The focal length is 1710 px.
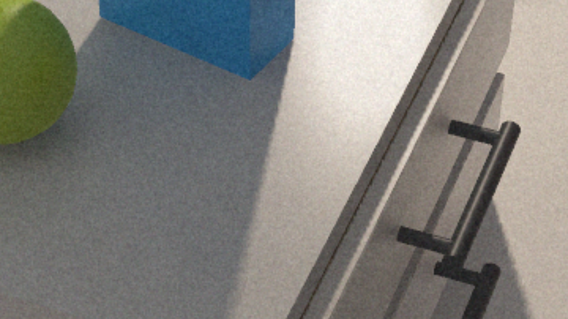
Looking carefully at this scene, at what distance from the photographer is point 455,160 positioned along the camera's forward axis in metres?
0.94

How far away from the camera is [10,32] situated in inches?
29.47

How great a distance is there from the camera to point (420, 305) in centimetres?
94.8

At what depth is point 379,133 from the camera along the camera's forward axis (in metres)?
0.80

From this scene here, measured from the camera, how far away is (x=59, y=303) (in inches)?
28.09

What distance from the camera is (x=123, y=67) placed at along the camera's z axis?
0.83 m

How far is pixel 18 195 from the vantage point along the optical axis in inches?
30.04

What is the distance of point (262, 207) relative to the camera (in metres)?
0.76
